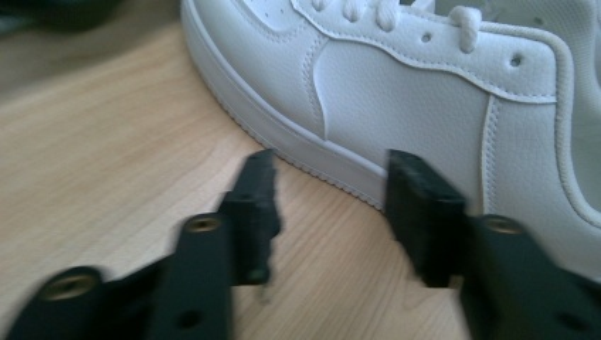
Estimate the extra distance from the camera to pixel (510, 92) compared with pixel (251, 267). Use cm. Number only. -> 2.5
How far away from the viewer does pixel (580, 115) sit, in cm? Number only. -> 10.2
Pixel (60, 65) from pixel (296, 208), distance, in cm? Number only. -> 15.2
